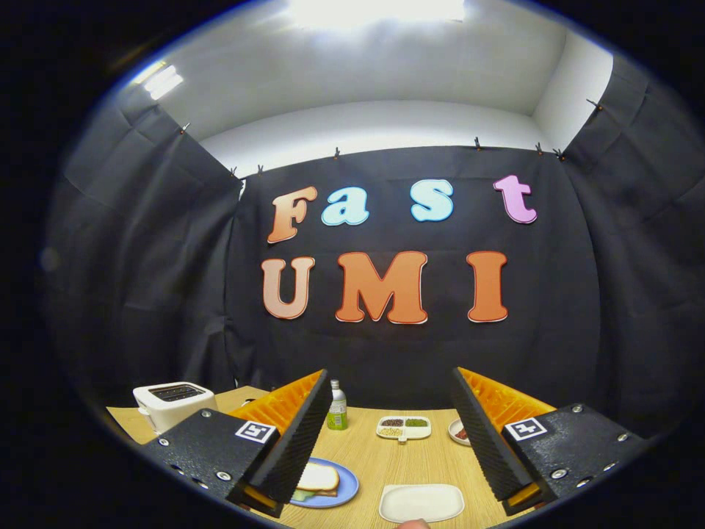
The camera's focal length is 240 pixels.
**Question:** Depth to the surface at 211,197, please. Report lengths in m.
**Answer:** 1.197 m.

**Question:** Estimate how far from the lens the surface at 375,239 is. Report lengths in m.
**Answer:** 1.005 m.

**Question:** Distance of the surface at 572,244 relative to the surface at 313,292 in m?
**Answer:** 1.181 m.

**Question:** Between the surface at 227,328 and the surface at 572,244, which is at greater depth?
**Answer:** The surface at 227,328.

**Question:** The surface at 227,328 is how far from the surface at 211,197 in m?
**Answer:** 0.842 m.

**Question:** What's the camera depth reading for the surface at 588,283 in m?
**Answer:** 0.650 m.

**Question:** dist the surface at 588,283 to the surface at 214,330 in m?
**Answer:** 1.806 m.

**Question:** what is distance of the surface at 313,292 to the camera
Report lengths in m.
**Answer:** 1.032 m.

